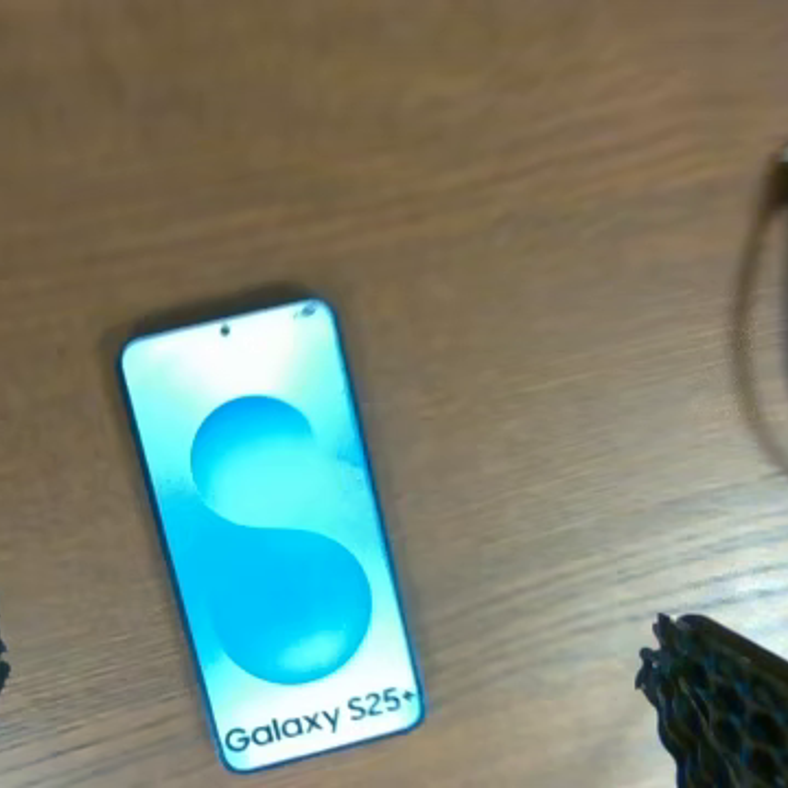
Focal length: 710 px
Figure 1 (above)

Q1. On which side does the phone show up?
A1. Left.

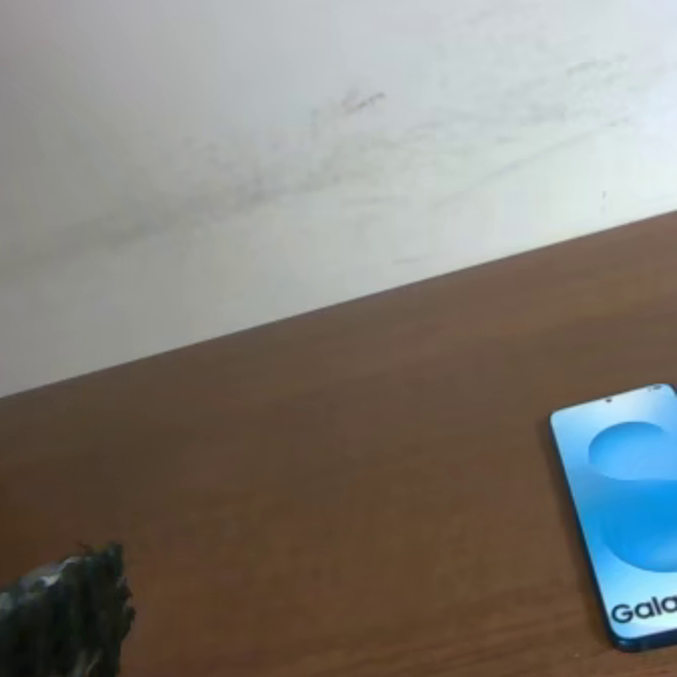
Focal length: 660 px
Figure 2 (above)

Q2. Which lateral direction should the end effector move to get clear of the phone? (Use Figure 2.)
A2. Left.

